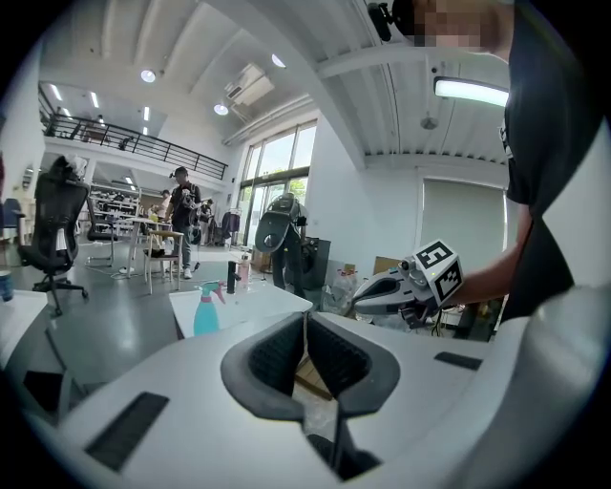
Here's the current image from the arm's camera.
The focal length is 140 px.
estimated 3D distance, the spot at (320, 300) to the spot at (379, 231): 1.67 m
the spot at (320, 300) compared to the spot at (379, 231), nearer: The spot at (320, 300)
range to the spot at (240, 226): 5.48 m
more distant: the spot at (281, 186) or the spot at (433, 228): The spot at (281, 186)
the spot at (279, 163) distance from lens: 4.56 m
distance from camera to the spot at (395, 247): 2.39 m
